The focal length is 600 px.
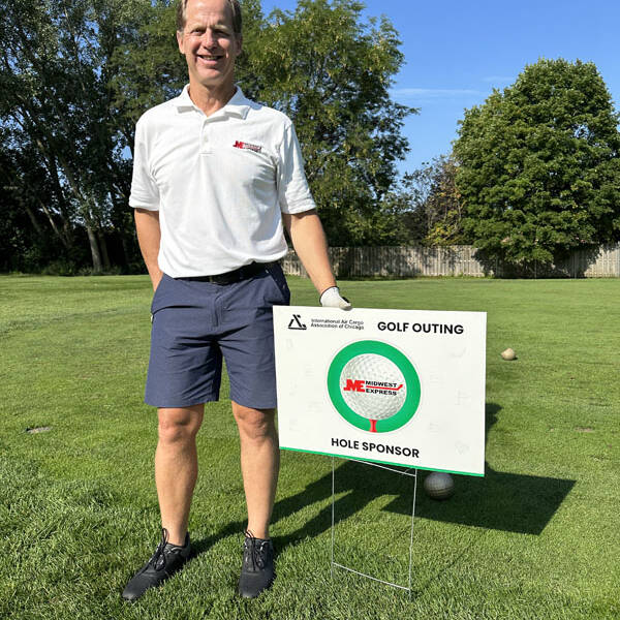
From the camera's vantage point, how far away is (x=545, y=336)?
938cm

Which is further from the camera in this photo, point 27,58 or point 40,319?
point 27,58

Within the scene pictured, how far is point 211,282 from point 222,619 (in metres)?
1.30

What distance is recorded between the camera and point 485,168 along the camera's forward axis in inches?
1581

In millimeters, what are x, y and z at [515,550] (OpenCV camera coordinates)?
(937, 1098, 2729)

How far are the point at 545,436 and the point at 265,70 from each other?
34.3 meters

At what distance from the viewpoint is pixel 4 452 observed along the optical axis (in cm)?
412

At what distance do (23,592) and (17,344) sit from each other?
736 centimetres

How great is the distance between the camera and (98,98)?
120 feet

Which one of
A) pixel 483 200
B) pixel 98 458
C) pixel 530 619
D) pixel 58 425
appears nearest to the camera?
pixel 530 619

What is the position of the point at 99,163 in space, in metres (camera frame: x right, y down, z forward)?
(-12.59, -8.75, 35.75)

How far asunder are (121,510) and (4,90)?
115ft

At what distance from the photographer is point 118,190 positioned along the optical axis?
3778 centimetres

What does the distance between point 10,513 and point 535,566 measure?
260 centimetres

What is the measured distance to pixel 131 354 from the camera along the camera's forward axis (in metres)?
8.07

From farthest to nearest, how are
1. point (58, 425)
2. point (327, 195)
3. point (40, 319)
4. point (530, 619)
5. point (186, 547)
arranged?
point (327, 195) → point (40, 319) → point (58, 425) → point (186, 547) → point (530, 619)

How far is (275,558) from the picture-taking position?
8.82ft

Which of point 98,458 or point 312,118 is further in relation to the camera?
point 312,118

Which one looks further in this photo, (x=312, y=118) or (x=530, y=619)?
(x=312, y=118)

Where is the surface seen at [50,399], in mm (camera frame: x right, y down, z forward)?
(-2459, 846, 5648)

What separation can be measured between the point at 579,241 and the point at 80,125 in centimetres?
3204

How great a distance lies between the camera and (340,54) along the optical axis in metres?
33.9

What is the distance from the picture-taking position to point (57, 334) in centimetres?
1012
